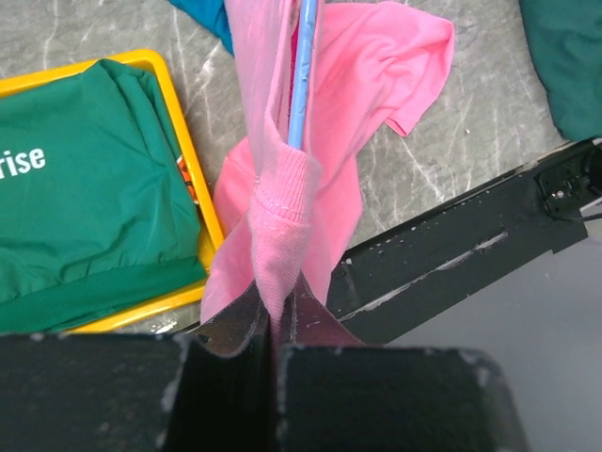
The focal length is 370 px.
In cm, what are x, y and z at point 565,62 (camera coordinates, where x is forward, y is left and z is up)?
(49.8, -36.4, 22.6)

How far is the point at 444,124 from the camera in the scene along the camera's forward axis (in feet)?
1.595

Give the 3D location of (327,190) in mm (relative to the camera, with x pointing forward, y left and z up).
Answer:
(411, -31, 42)

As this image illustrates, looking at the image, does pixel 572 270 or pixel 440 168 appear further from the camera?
pixel 572 270

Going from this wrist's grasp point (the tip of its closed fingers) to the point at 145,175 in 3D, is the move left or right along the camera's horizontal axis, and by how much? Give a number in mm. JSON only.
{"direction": "left", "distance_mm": 144}

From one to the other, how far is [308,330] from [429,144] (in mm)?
453

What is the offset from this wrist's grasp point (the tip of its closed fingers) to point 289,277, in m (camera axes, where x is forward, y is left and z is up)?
(-0.046, -0.003, 0.004)

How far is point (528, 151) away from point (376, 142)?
22.9 centimetres

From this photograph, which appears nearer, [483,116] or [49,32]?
[49,32]

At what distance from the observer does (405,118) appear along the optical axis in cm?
46.3

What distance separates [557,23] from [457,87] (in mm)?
160

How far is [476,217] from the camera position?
491 mm

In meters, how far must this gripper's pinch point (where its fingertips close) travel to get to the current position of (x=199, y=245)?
0.271

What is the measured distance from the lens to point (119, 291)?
36.4 cm

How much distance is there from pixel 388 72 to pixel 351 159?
11.6cm

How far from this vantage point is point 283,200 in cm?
9.4

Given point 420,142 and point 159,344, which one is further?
point 420,142

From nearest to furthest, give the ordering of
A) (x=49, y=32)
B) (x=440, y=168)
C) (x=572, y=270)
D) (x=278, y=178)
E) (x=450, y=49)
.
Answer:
(x=278, y=178) < (x=49, y=32) < (x=450, y=49) < (x=440, y=168) < (x=572, y=270)

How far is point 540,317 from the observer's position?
50.9 centimetres

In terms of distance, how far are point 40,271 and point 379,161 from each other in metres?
0.386

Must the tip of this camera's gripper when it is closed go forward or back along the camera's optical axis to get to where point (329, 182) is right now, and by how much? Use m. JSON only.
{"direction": "forward", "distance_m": 0.259}

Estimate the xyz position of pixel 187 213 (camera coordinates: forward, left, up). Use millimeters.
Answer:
(370, 112, 15)

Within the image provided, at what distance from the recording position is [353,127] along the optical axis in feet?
1.385

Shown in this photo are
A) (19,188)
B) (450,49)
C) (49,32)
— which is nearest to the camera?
(19,188)

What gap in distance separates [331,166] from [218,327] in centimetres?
34.2

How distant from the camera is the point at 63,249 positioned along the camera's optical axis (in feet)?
1.140

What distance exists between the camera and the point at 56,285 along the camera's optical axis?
351 millimetres
